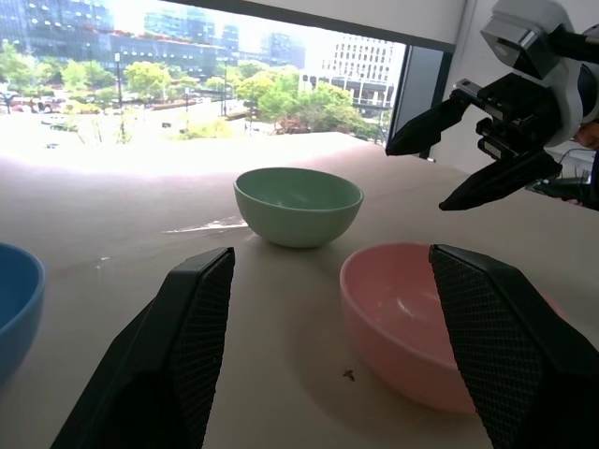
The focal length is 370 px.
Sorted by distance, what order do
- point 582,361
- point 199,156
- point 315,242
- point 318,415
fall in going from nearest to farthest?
point 582,361 → point 318,415 → point 315,242 → point 199,156

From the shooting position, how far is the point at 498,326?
7.0 cm

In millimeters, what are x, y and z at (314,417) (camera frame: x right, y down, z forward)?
(8, 99, 190)

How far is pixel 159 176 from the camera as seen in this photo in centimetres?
51.9

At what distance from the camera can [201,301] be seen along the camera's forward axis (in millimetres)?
75

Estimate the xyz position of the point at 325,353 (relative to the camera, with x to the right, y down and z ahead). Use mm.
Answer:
(16, 80, 234)

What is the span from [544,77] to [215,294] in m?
0.249

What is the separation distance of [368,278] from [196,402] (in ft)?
0.719

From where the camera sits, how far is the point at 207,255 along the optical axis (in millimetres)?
94

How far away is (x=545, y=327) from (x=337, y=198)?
34.8 cm

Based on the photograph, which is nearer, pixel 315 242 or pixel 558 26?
pixel 558 26

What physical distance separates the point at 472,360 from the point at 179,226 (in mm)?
345

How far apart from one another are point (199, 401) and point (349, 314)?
0.155m

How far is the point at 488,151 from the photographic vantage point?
276 mm

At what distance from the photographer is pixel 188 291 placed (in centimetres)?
7.3

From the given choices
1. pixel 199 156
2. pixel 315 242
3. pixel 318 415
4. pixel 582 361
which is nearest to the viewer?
pixel 582 361

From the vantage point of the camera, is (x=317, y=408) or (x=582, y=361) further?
(x=317, y=408)

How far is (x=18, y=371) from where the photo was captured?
197 millimetres

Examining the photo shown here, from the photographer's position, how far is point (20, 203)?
400mm

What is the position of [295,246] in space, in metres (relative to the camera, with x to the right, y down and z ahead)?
(-0.005, 0.020, 0.359)

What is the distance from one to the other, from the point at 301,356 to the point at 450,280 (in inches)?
6.21

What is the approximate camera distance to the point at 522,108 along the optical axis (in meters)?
0.247

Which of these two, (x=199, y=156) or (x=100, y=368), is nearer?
(x=100, y=368)
